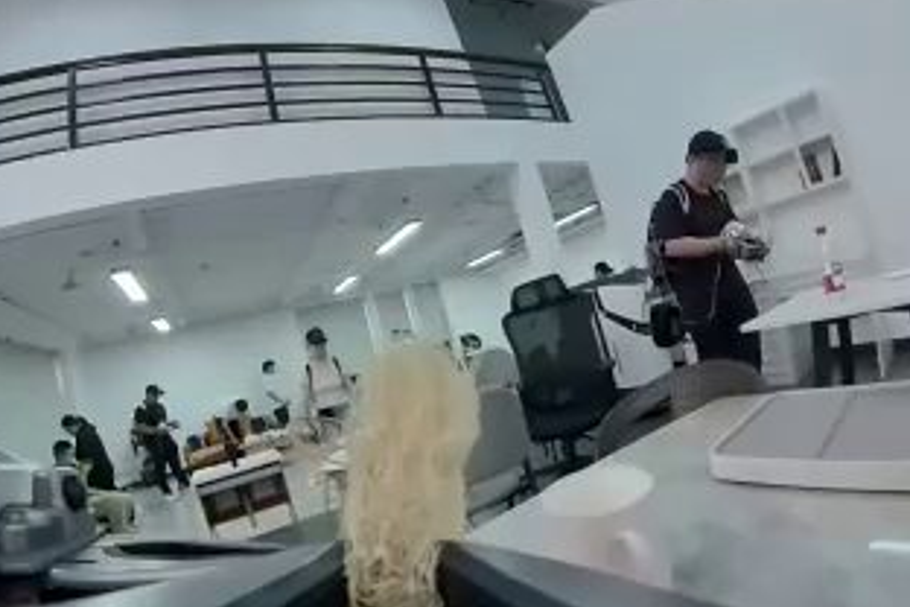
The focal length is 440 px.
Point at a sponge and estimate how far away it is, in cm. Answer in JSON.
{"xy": [403, 523], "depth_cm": 9.6}
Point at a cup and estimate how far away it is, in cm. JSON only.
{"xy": [596, 494], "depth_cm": 27.8}
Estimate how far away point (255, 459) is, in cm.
269.4
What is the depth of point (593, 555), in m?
0.261
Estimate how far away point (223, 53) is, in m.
2.996
